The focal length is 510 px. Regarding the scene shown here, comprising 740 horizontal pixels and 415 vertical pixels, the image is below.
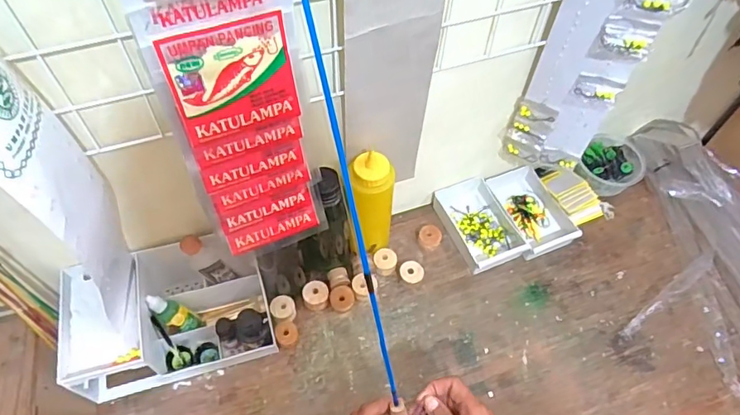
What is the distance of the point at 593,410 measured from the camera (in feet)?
2.076

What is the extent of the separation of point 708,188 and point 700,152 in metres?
0.059

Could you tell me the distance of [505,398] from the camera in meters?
0.634

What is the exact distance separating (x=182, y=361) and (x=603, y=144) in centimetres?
69.7

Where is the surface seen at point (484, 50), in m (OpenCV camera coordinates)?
(0.127, -0.174, 0.558)

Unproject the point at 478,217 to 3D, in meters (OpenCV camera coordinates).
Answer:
(0.165, 0.015, 0.774)

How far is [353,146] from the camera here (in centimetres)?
61.0

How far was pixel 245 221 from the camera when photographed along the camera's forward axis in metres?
0.536

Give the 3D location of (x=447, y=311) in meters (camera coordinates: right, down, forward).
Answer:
(0.107, 0.143, 0.697)

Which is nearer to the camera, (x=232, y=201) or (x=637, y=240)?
(x=232, y=201)

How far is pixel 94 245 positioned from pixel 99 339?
0.641 ft

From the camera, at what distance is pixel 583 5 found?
0.516m

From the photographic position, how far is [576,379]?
649 mm

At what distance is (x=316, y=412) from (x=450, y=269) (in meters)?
0.267

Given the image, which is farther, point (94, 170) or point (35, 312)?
point (35, 312)

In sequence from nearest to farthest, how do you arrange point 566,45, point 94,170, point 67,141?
1. point 67,141
2. point 94,170
3. point 566,45

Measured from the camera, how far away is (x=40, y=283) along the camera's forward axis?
1.940ft

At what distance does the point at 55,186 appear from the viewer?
0.400 meters

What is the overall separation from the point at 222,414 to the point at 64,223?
1.067 feet

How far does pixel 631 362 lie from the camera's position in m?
0.663

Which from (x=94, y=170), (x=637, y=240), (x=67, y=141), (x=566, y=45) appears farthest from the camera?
(x=637, y=240)

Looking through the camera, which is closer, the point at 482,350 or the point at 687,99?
the point at 482,350

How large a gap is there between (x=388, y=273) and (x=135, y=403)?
362 millimetres
